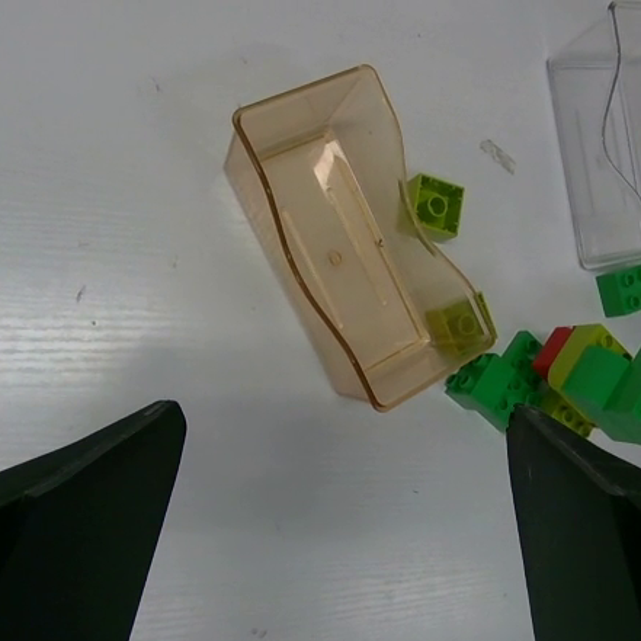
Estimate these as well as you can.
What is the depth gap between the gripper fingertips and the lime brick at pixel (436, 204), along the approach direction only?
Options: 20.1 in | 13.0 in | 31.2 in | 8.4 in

8.4 in

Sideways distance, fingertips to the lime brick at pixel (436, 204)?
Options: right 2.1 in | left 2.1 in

right 2.1 in

